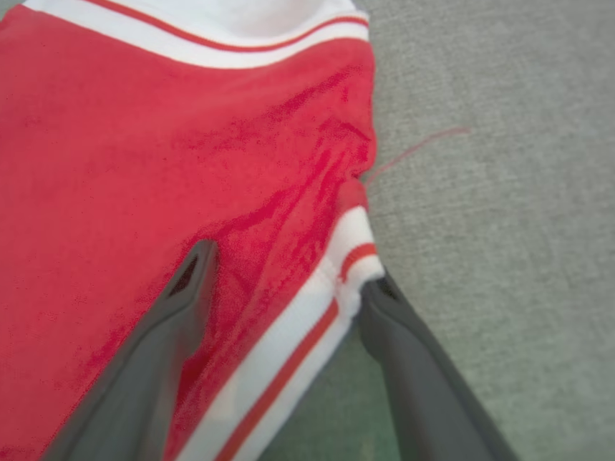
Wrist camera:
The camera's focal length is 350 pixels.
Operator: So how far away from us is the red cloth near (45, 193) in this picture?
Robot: 11.1 cm or so.
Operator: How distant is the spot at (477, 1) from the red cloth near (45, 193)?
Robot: The distance is about 16.5 cm.
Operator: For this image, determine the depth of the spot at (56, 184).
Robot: About 11.1 cm from the camera.
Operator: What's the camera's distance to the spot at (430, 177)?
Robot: 10.6 cm or so.
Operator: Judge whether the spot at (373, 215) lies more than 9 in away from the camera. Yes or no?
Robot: no
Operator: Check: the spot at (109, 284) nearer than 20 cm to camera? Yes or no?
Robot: yes
